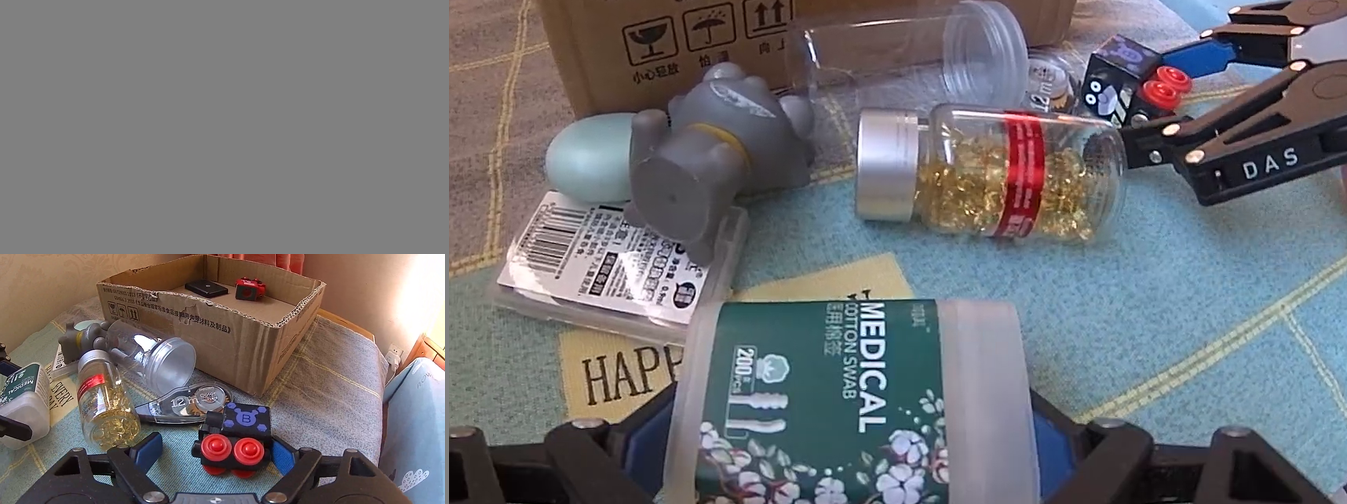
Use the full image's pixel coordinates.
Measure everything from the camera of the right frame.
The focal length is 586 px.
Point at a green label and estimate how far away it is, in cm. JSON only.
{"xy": [851, 426], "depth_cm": 11.9}
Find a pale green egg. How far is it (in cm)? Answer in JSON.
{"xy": [587, 159], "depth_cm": 18.9}
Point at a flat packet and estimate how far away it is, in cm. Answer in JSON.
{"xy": [622, 268], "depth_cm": 18.6}
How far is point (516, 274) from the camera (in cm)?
18.2
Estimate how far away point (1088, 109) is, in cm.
26.3
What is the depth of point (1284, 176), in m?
0.158
